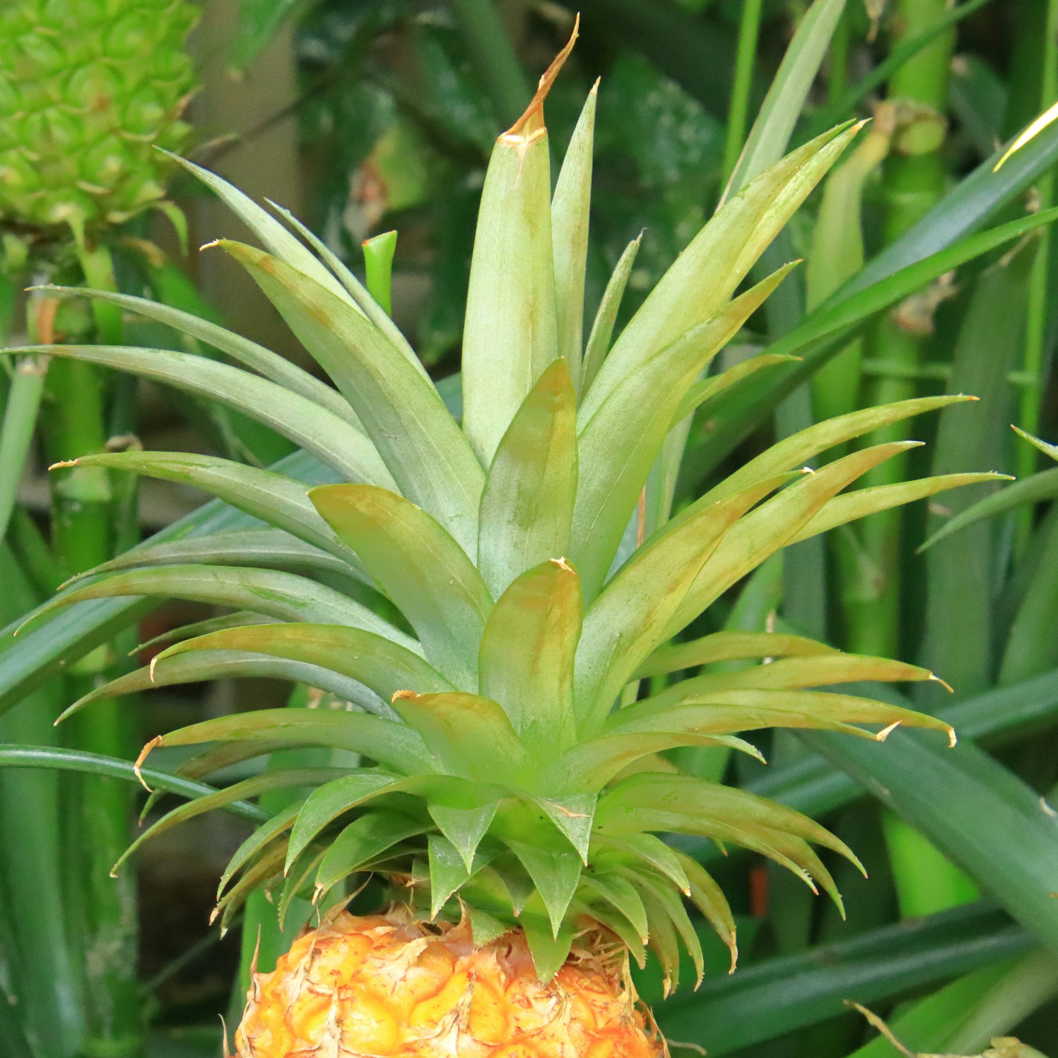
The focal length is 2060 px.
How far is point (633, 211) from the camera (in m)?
0.85
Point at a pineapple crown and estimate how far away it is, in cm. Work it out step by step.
Position in the image: (503, 569)
Endpoints: (544, 972), (553, 66)
Span in the image = sqrt((553 - 544)^2 + (972 - 66)^2) = 906 px
True span ≈ 18.7 cm
Distance = focal length * true span / span in the image = 2060 * 18.7 / 906 = 42.5 cm
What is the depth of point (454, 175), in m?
0.87
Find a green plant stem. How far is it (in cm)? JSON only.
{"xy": [102, 814], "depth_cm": 67.3}
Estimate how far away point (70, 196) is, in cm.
61.8
